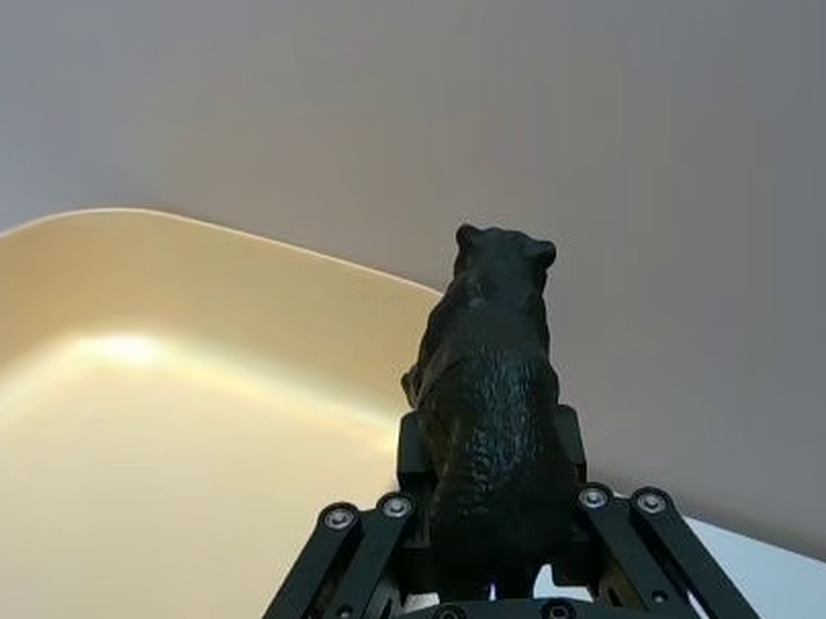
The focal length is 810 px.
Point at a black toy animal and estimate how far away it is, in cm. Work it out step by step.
Position in the image: (479, 385)
Opposite edges: (419, 417), (557, 404)
Apparent size = √((557 - 419)² + (417 - 404)²) = 139 px
Physical size ≈ 2.6 cm
Depth = focal length × physical size / apparent size = 810 × 2.6 / 139 = 15.2 cm
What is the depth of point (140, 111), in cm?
40.5
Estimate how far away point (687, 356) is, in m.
0.35
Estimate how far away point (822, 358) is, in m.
0.33
